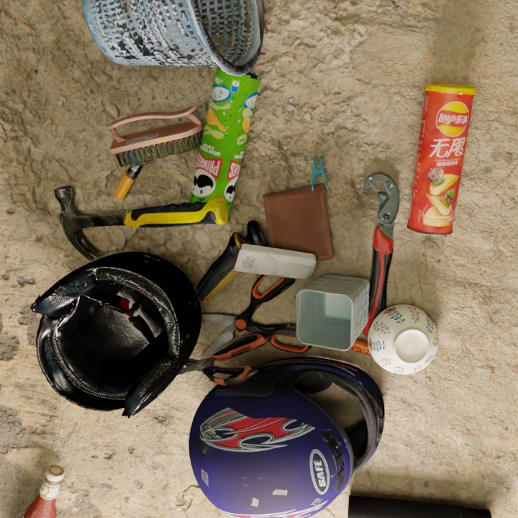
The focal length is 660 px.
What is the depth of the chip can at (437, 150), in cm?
96.9
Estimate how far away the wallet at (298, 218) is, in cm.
105.5
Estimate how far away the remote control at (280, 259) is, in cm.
103.8
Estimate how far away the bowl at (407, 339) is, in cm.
104.6
